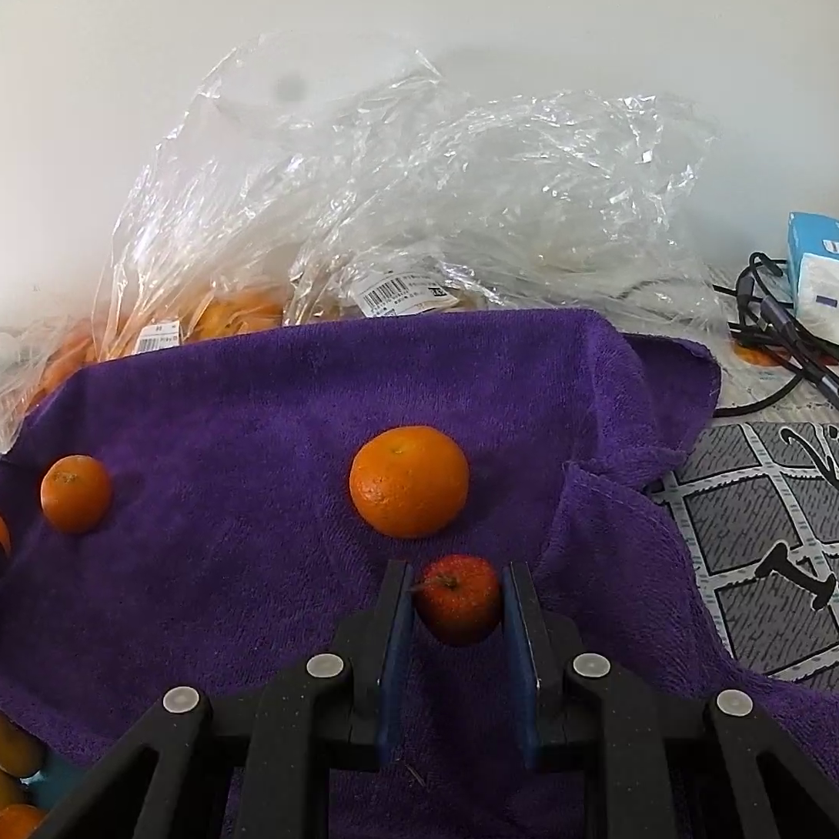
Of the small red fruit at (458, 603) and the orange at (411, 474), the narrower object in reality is the small red fruit.
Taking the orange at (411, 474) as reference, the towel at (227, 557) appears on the left side in the photo.
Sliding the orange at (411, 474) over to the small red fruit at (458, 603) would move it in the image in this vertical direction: down.
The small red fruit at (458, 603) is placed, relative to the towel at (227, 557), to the right in this shot.
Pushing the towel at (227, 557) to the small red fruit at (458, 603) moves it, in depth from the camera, closer
